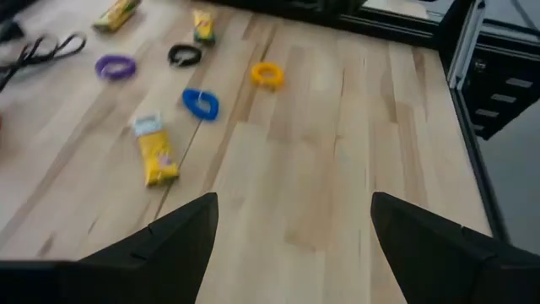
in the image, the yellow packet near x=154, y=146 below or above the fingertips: Above.
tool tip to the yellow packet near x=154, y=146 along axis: 188 mm.
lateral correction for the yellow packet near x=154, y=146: 140 mm left.
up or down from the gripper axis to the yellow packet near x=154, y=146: Down.
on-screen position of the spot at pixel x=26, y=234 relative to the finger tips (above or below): Below.
